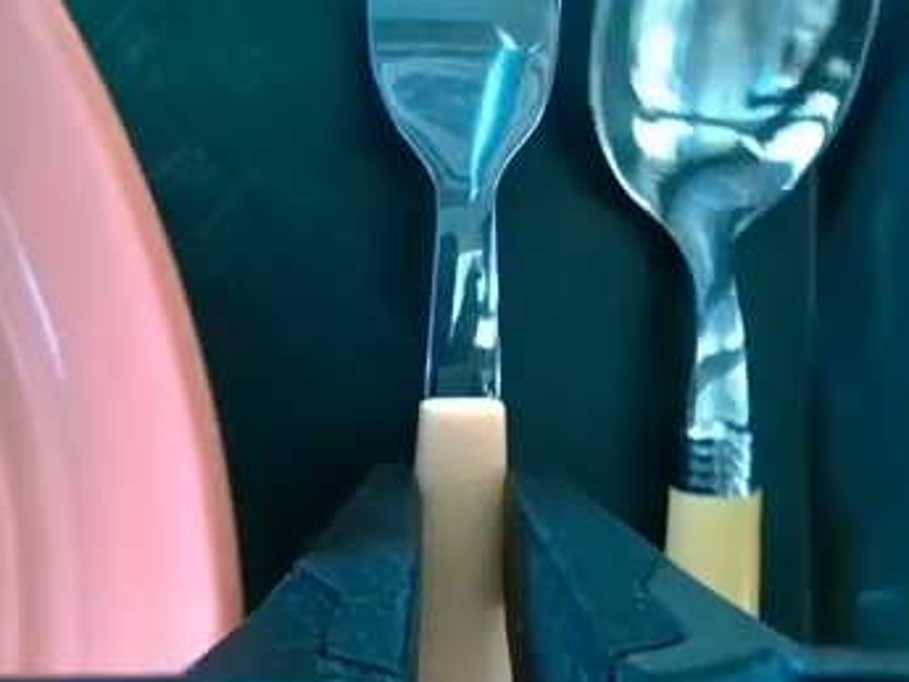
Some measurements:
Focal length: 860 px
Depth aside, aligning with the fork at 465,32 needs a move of 0.2 cm to the right and 5.6 cm up.
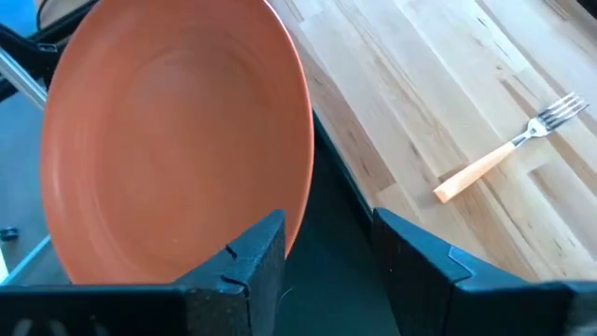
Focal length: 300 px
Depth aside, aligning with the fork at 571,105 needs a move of 31.3 cm to the right and 0.1 cm up.
